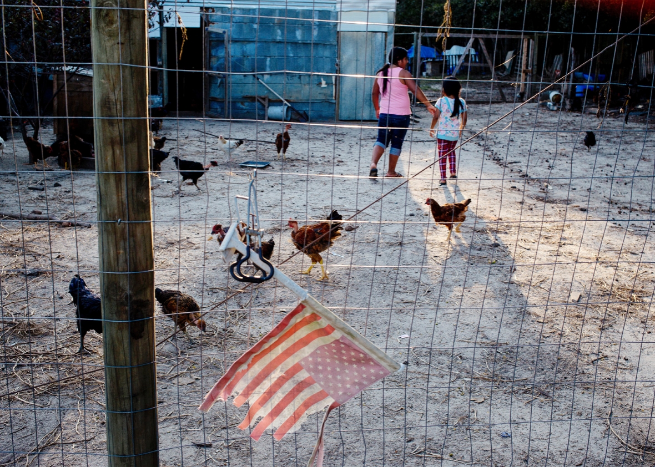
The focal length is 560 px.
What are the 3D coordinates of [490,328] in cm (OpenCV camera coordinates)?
(127, 74, 432)

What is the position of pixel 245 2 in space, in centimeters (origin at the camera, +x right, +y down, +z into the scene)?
(-227, -636, 1529)

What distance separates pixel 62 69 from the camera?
31.5 feet

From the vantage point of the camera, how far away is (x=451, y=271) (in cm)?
541

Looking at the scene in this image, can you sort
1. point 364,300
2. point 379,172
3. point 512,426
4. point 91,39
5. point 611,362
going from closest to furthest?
point 91,39 → point 512,426 → point 611,362 → point 364,300 → point 379,172

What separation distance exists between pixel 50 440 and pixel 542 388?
2.90 metres

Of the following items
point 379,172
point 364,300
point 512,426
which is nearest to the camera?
point 512,426

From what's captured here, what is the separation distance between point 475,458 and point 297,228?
9.31 feet

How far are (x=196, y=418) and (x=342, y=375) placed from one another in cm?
134

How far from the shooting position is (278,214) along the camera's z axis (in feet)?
23.1

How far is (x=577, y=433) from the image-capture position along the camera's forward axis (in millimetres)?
3107

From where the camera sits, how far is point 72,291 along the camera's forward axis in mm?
3998

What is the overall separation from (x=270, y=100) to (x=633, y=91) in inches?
446

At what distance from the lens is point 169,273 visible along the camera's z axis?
5207 millimetres

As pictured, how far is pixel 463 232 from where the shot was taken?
21.4 feet

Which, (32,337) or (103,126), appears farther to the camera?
(32,337)

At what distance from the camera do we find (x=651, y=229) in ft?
21.9

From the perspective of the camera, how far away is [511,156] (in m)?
11.2

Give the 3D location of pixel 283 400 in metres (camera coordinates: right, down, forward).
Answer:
(-0.18, 0.67, 2.22)

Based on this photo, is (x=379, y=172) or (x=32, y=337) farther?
(x=379, y=172)

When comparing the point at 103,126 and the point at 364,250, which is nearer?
the point at 103,126

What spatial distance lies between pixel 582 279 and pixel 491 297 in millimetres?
1077

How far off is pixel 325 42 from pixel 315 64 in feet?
2.24
